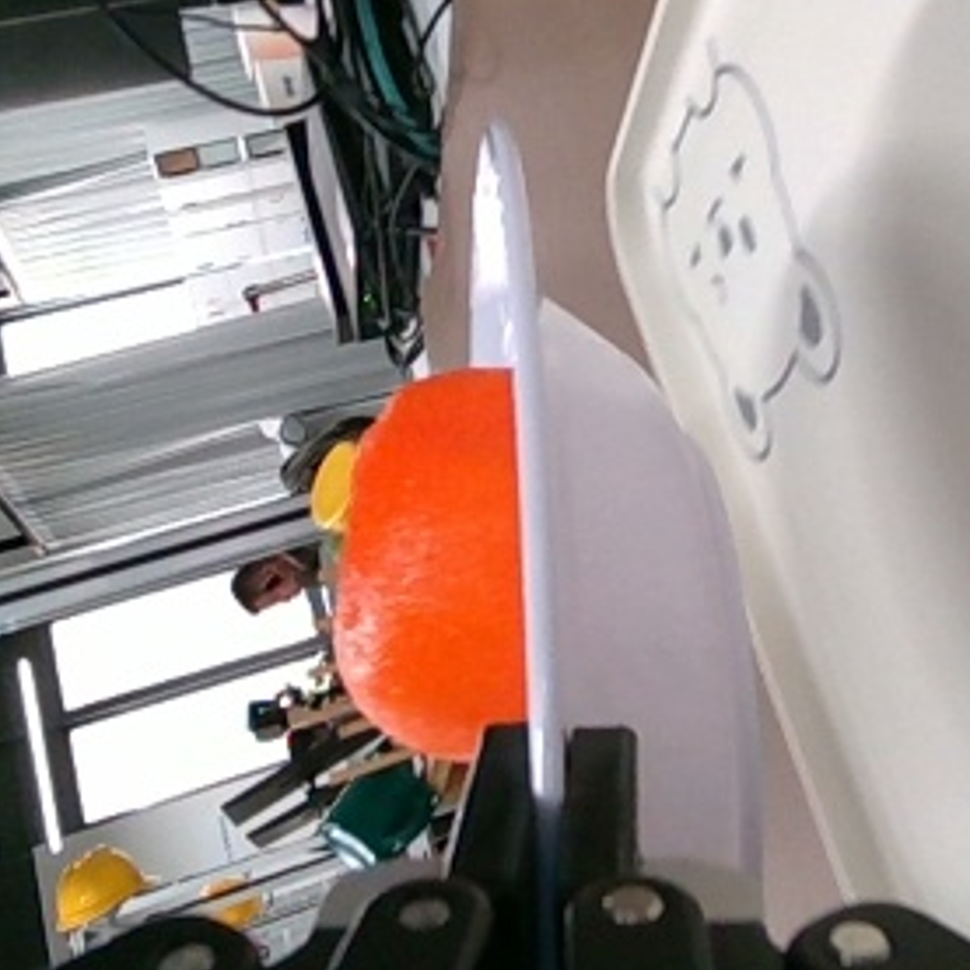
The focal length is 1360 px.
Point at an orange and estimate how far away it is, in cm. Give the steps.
Pixel: (428, 628)
Edge pixels: (428, 379), (428, 754)
Span in the image = 754 - 379 = 375 px
True span ~ 6.2 cm
Distance = focal length * true span / span in the image = 1360 * 6.2 / 375 = 22.5 cm
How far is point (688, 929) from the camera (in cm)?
11.4
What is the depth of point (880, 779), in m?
0.38
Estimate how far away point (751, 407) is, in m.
0.41
